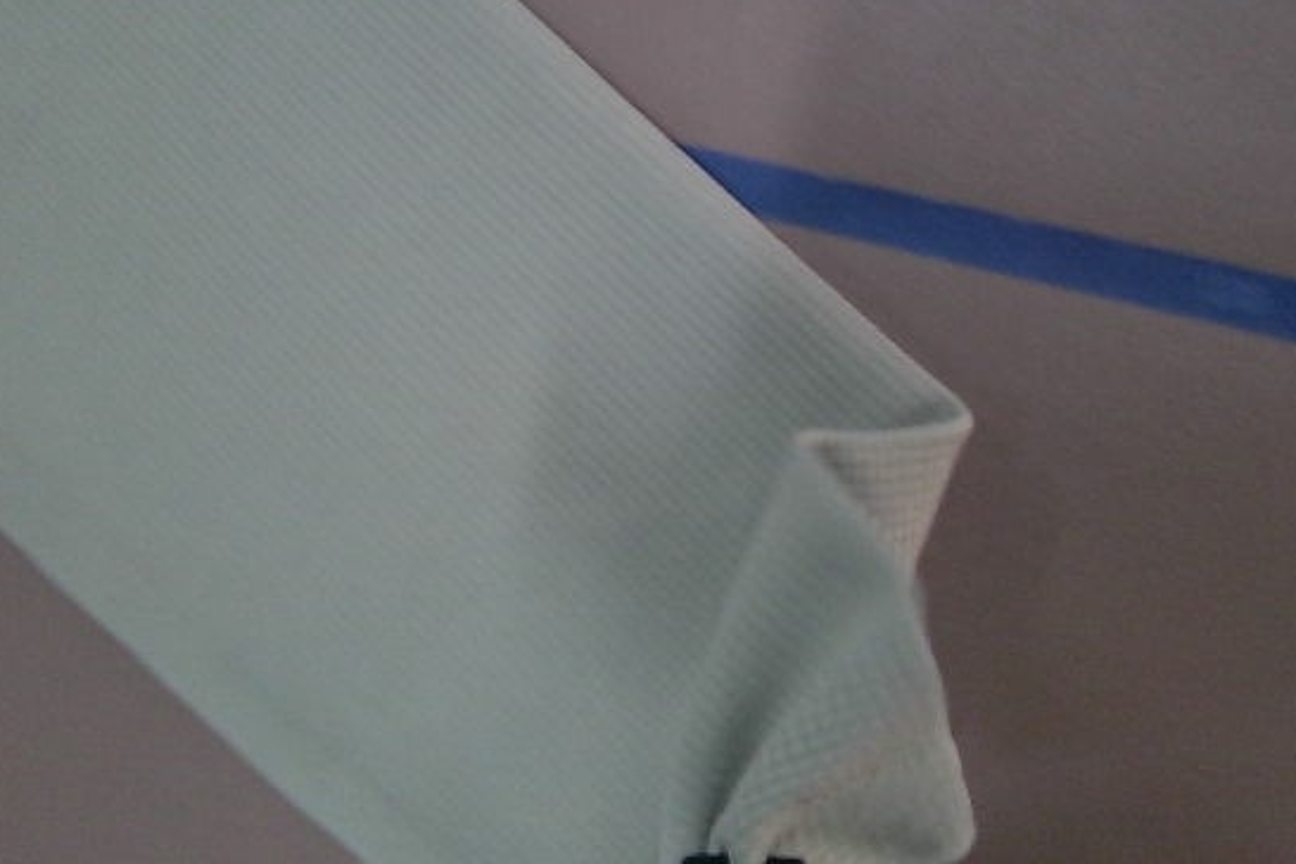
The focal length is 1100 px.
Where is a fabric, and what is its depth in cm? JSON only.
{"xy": [350, 350], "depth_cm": 21.2}
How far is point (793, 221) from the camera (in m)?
0.198
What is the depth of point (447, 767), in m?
0.203
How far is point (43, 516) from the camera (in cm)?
22.2
